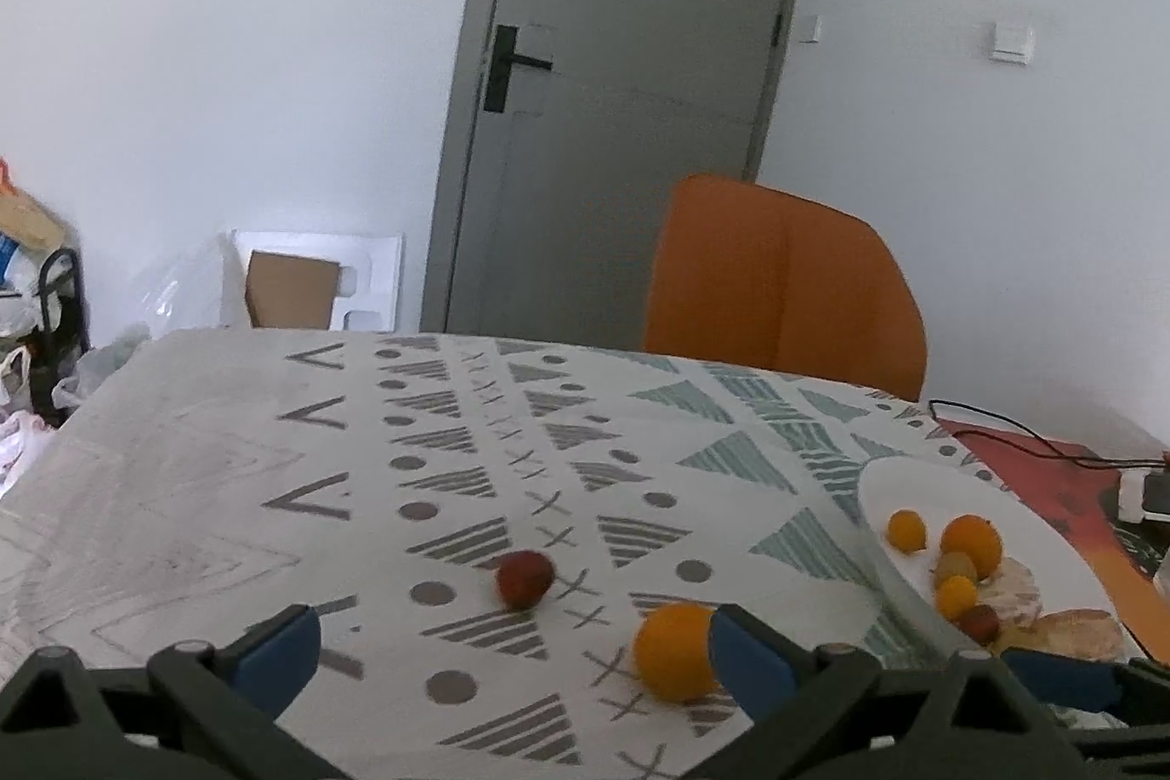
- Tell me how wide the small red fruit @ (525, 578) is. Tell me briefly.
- Close to 1.0 in.
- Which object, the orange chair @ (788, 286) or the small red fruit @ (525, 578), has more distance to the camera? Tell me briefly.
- That would be the orange chair.
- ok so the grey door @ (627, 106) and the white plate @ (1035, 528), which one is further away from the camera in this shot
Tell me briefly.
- The grey door is further away.
